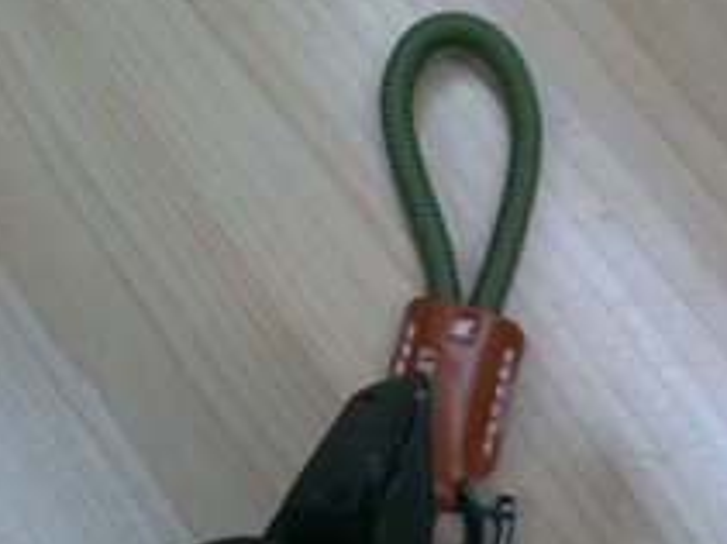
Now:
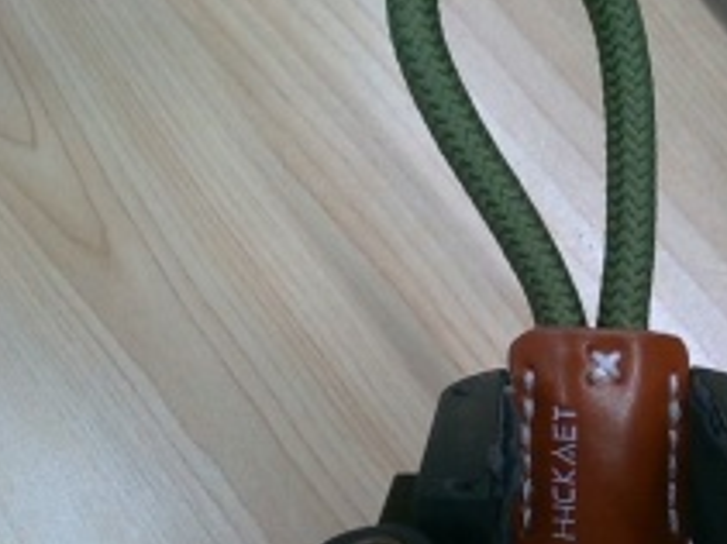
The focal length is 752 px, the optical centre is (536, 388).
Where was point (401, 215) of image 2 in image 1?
[343, 83]
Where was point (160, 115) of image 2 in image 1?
out of view
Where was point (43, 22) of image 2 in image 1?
out of view
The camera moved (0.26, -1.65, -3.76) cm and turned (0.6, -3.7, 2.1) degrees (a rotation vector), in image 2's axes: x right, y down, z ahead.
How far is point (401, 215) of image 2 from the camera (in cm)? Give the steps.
Same point in image 1: (343, 83)
Lens distortion: small
With the camera's turn undone = (343, 83) rotated by (-0.6, 3.7, -2.1) degrees = (384, 103)
Shift in y = 103 - 215 = -112 px
Pixels from centre = 103 - 388 = -285 px
Depth = (focal length * move down - pixels from centre * move ahead) / shift = (752 * (-1.65) - (-285) * (-3.76)) / (-112) = (-1240.8 - 1071.6) / (-112) = -2312.4 / (-112) = 20.6 cm
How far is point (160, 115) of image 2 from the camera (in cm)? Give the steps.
Same point in image 1: out of view, so can't triangulate
Depth by eye: about 21.1 cm
